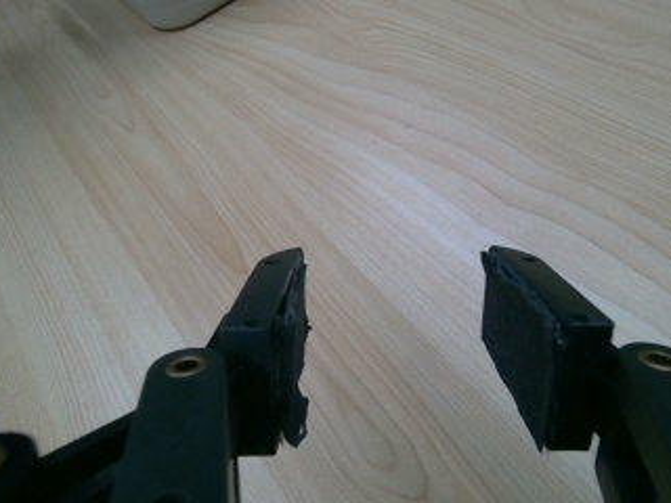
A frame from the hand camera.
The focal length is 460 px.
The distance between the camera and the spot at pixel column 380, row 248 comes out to 203 mm.
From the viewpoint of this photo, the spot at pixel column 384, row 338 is 180 mm away.
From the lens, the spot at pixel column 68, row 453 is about 63 mm away.
